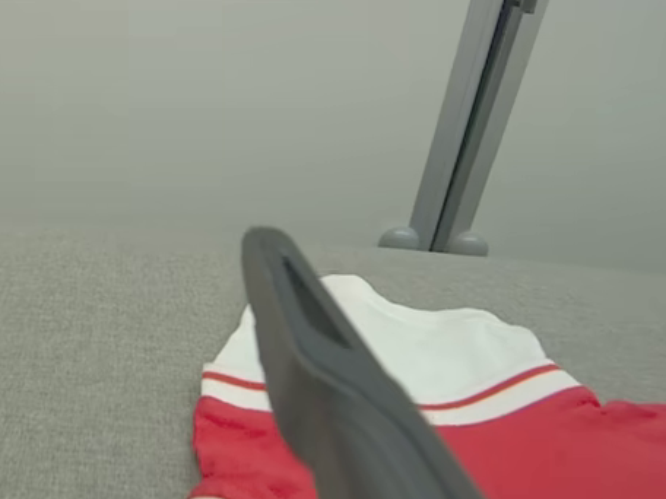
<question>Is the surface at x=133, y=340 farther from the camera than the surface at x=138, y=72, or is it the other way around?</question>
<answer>surface at x=138, y=72</answer>
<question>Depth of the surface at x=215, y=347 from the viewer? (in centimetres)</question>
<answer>34</answer>
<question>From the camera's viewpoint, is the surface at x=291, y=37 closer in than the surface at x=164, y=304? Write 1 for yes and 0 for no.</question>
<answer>0</answer>
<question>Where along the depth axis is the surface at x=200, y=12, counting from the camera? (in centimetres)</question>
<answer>65</answer>
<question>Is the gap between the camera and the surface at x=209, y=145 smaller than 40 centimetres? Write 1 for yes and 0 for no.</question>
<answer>0</answer>
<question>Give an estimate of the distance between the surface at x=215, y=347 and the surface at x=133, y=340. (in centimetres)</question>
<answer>4</answer>
